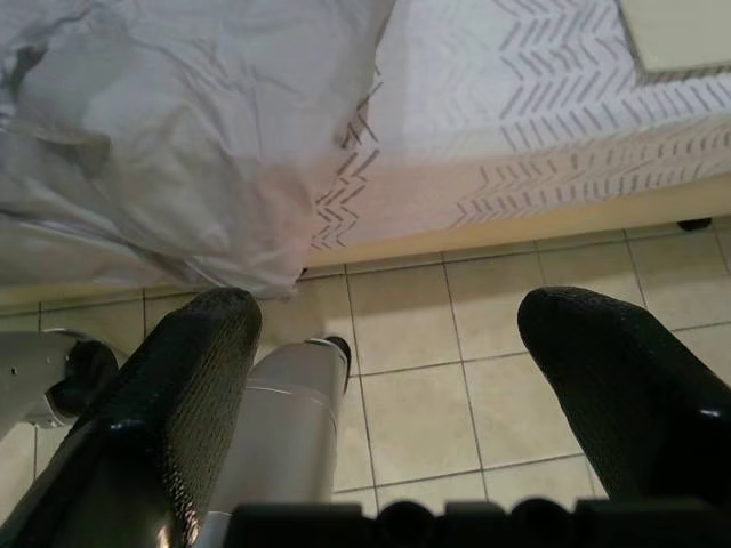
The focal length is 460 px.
Measured in 3D, the distance from the point at (27, 74) to the point at (323, 79) is 0.219 m.
In camera coordinates, the point at (82, 380) has a depth of 0.484 m.
Looking through the camera, the point at (323, 79) is about 0.367 m away.
Of the point at (625, 257) and the point at (27, 74), the one farther from the camera is the point at (625, 257).
